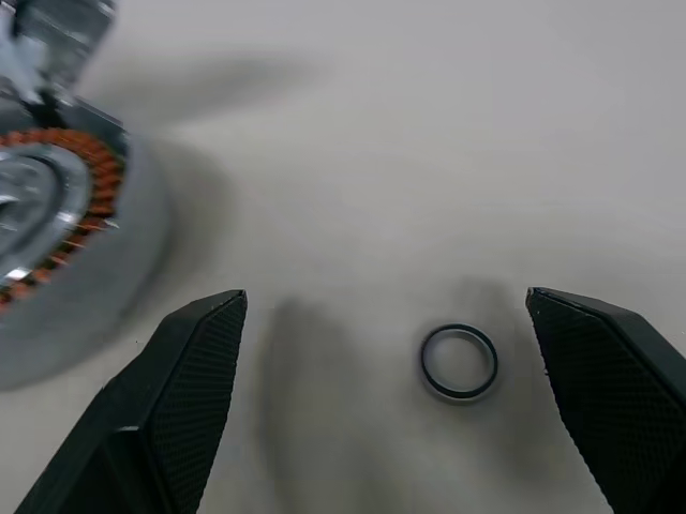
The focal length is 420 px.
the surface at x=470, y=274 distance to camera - 12 cm
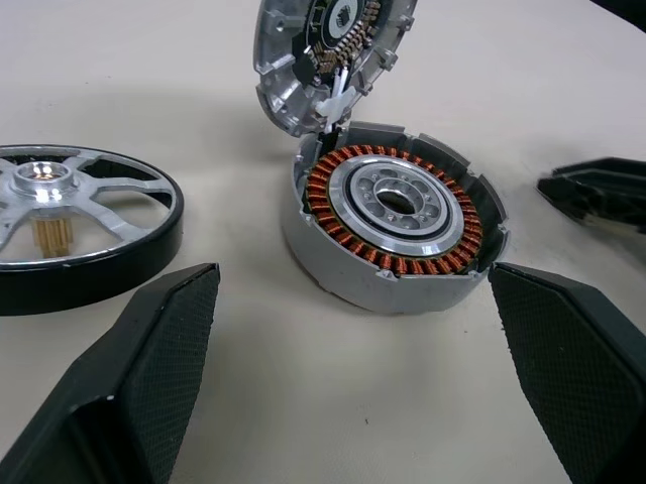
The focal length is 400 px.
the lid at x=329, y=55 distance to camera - 16 cm
